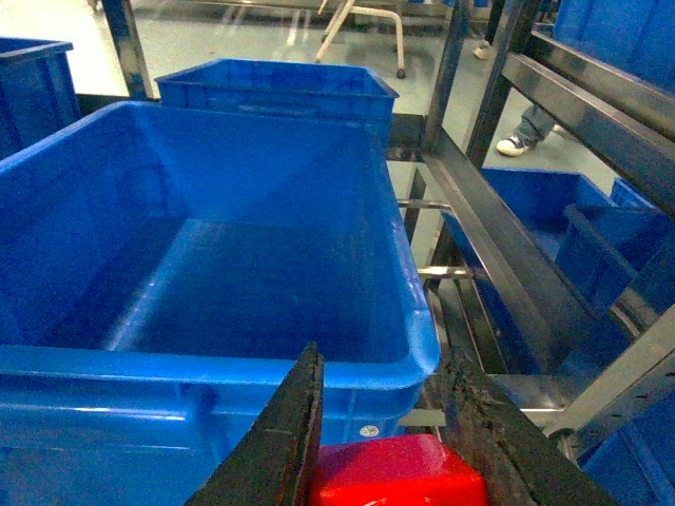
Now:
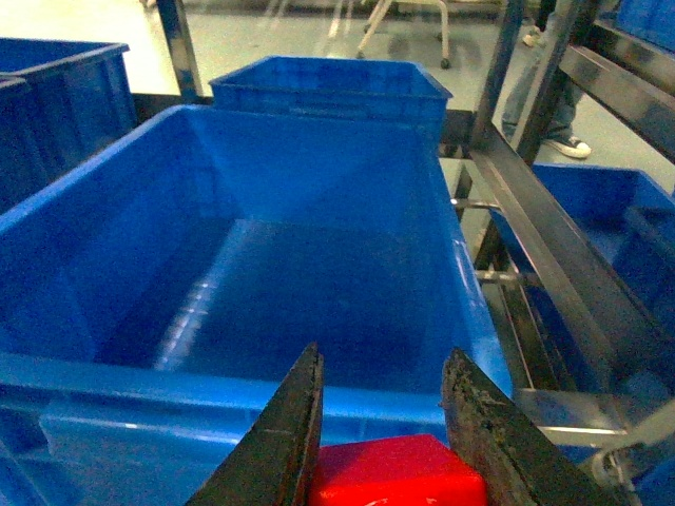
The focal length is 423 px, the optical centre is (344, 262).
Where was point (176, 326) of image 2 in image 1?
[119, 325]
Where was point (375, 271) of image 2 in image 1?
[327, 267]
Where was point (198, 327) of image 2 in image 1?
[143, 325]
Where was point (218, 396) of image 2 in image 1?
[143, 371]
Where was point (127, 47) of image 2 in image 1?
[70, 46]
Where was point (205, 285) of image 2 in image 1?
[151, 284]
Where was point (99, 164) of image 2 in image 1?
[31, 155]
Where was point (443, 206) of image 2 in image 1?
[387, 200]
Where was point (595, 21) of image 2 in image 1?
[532, 32]
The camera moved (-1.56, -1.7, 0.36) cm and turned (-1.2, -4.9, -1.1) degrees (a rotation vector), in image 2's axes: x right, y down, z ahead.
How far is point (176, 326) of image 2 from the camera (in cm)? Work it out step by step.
Same point in image 1: (119, 325)
Lens distortion: small
With the camera's turn undone = (119, 325) rotated by (1.2, 4.9, 1.1) degrees = (163, 310)
Shift in y = 310 - 326 = -16 px
Pixels from centre = 310 - 262 = 48 px
Depth = (focal length × move down - pixels from centre × move ahead) / shift = (423 × (-1.7) - 48 × 0.36) / (-16) = (-719.1 - 17.28) / (-16) = -736.38 / (-16) = 46.0 cm
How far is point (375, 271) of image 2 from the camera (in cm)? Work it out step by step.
Same point in image 1: (327, 267)
Lens distortion: small
With the camera's turn undone = (327, 267) rotated by (1.2, 4.9, 1.1) degrees = (363, 258)
Shift in y = 258 - 271 = -13 px
Pixels from centre = 258 - 262 = -4 px
Depth = (focal length × move down - pixels from centre × move ahead) / shift = (423 × (-1.7) - (-4) × 0.36) / (-13) = (-719.1 - (-1.44)) / (-13) = -717.66 / (-13) = 55.2 cm
